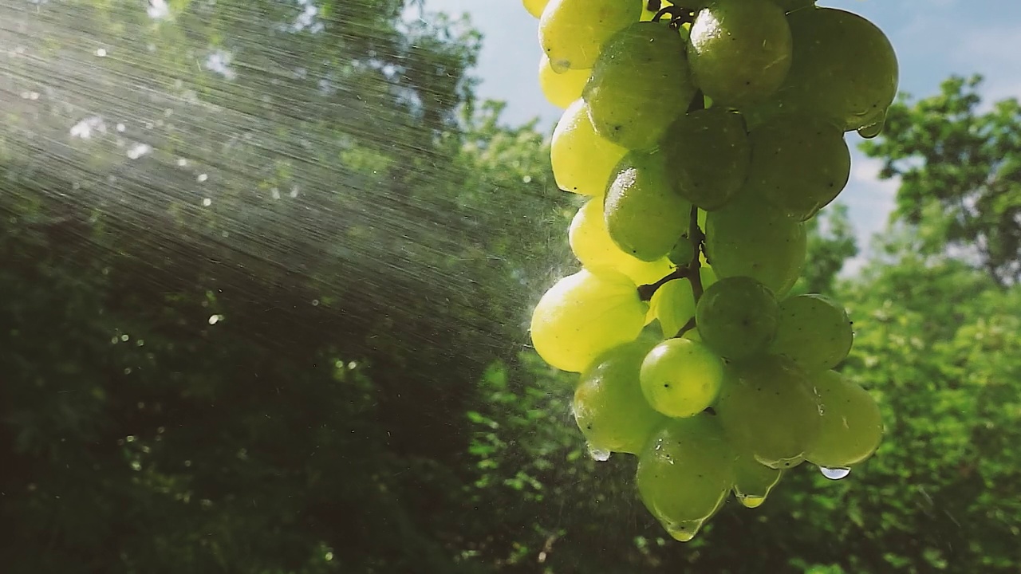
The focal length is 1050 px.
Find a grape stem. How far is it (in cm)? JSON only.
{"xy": [682, 269], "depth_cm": 18.6}
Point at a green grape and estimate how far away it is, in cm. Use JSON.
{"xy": [837, 69], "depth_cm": 17.1}
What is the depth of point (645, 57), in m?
0.172
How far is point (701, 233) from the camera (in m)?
0.183
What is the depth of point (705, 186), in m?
0.170
